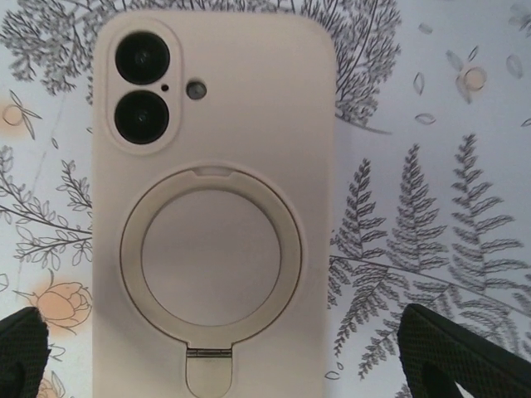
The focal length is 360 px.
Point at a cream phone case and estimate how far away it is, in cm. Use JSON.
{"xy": [213, 195], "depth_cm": 11.1}
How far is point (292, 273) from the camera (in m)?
0.11
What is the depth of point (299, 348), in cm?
11.5
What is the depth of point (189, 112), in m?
0.11
